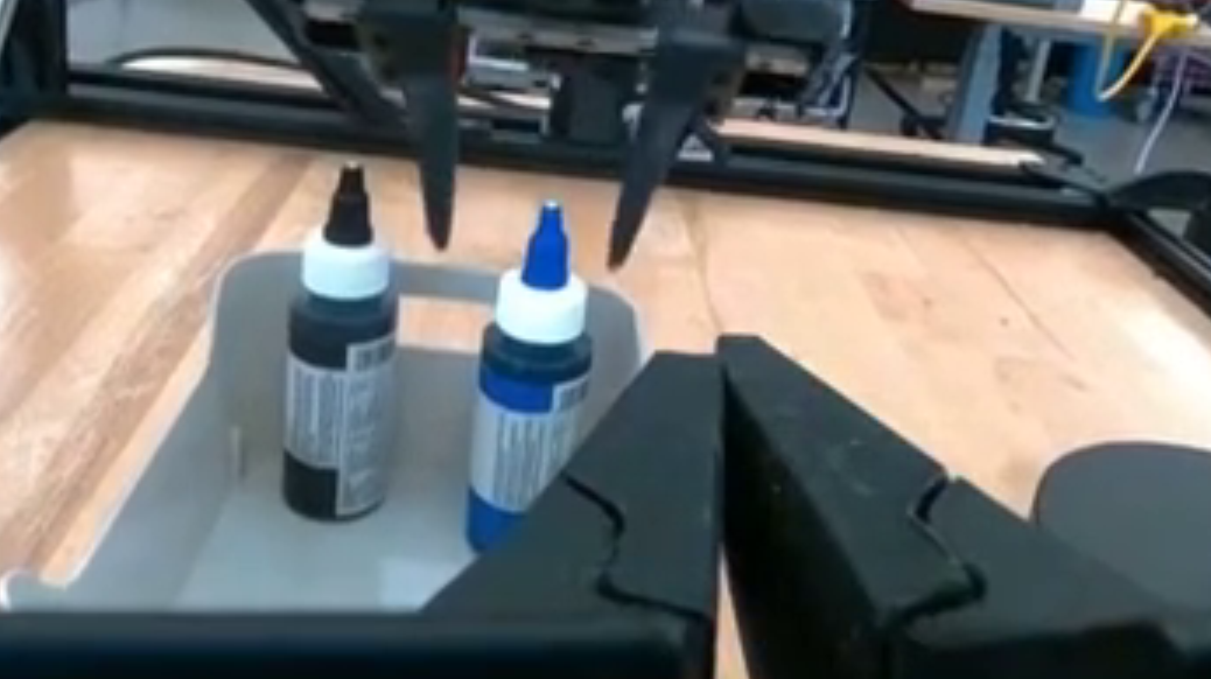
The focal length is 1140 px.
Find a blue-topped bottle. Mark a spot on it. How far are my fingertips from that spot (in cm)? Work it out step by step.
Where the fingertips would meet: pixel (714, 378), depth ~ 10.9 cm
Blue-topped bottle: pixel (530, 372), depth ~ 34.3 cm
Forward = object depth - fingertip depth = 34.3 - 10.9 = 23.4 cm
Right of the fingertips ~ -3.3 cm
Down from the fingertips ~ 3.8 cm
Straight-line distance = sqrt(forward**2 + right**2 + down**2) = sqrt(23.4**2 + (-3.3)**2 + 3.8**2) = 23.9 cm
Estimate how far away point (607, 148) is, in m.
0.755
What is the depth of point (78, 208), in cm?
59.9
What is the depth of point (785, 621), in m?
0.080
